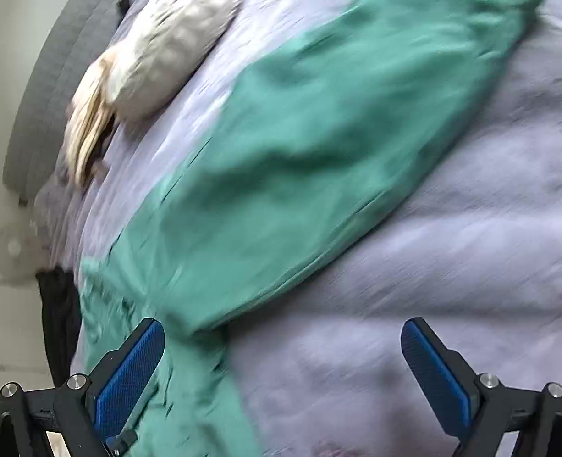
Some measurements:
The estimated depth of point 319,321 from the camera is 165 millimetres.
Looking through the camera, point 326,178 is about 165 millimetres away.
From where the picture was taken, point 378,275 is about 146 millimetres away.
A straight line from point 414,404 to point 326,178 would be 138 millimetres long.
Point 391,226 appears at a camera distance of 145 millimetres.
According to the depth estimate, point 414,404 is 113 millimetres from the camera.
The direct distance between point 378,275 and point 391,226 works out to 28 millimetres.
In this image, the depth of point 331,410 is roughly 143 millimetres.
